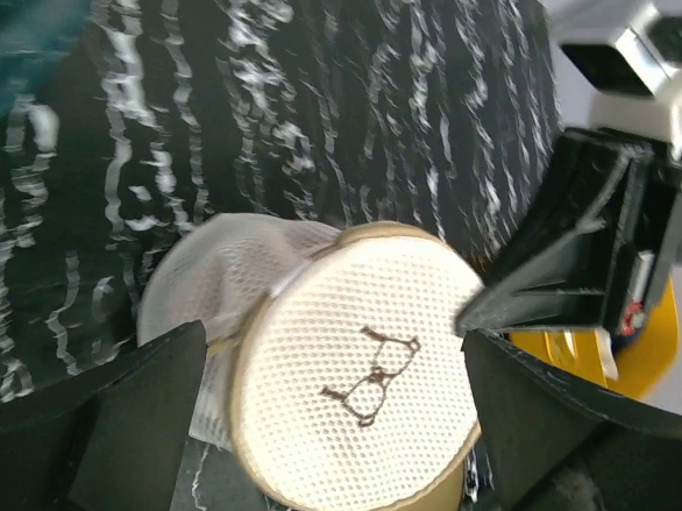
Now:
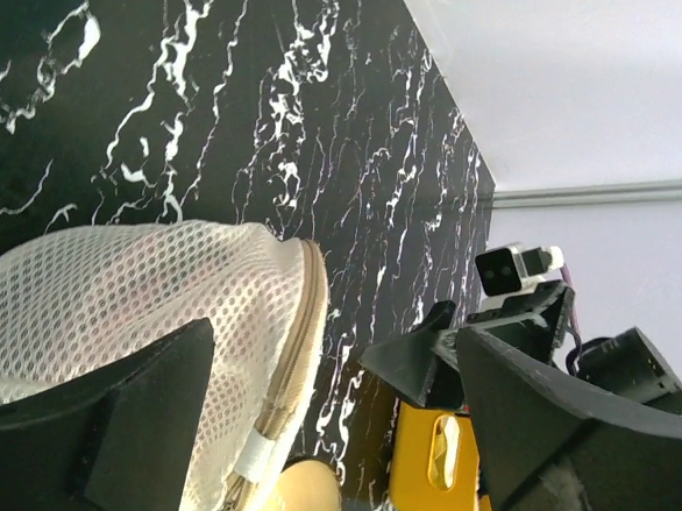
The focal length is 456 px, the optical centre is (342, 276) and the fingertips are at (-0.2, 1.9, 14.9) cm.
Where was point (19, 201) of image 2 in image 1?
[60, 299]
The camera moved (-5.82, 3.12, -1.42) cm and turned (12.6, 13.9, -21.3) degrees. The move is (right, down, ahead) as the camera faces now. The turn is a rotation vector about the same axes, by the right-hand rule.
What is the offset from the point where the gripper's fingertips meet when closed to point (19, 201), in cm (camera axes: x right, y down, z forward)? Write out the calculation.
In image 1: (60, 299)
Lens distortion: small
With the camera's turn undone = (60, 299) rotated by (-12.6, -13.9, 21.3) degrees = (-132, 263)
Shift in x = -132 − 19 = -151 px
Pixels from centre = -132 − 342 = -474 px
Depth = (focal length × move right − pixels from centre × move ahead) ÷ shift = (456 × (-5.82) − (-474) × (-1.42)) ÷ (-151) = (-2653.92 − 673.08) ÷ (-151) = -3327 ÷ (-151) = 22.0 cm
Right of the camera ≈ -15.9 cm
Down from the camera ≈ -3.7 cm
From the fingertips = (right, down, depth) − fingertips = (-15.9, -3.7, 22.0) − (-0.2, 1.9, 14.9) = (-15.7, -5.6, 7.1) cm
Between the fingers? no
